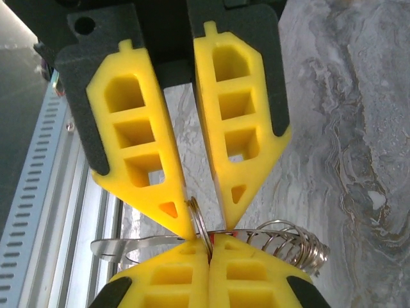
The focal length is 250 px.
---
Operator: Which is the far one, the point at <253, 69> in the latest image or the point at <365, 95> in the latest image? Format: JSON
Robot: {"answer": "point at <365, 95> in the latest image"}
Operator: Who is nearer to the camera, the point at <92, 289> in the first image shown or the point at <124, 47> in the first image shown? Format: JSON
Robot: {"answer": "point at <124, 47> in the first image shown"}
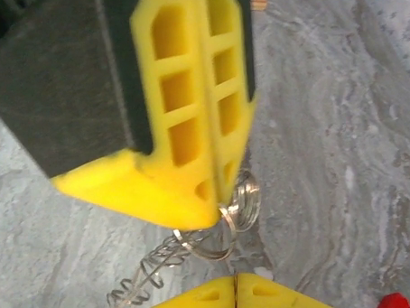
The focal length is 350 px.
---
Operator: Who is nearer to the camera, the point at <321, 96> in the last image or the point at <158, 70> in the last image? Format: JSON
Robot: {"answer": "point at <158, 70> in the last image"}
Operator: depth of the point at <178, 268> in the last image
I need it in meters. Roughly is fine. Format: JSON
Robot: {"answer_m": 0.29}
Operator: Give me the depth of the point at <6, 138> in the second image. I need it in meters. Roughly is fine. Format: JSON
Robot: {"answer_m": 0.29}
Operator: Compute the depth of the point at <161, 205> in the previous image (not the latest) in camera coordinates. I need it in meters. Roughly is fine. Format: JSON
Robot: {"answer_m": 0.08}
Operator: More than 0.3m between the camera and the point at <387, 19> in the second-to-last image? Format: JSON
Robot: {"answer": true}
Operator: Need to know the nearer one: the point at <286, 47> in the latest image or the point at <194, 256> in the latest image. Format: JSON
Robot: {"answer": "point at <194, 256> in the latest image"}
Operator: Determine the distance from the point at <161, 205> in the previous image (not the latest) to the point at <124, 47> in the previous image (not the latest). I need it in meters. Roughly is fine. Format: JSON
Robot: {"answer_m": 0.05}
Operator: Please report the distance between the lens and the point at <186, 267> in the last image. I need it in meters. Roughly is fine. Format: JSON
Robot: {"answer_m": 0.29}
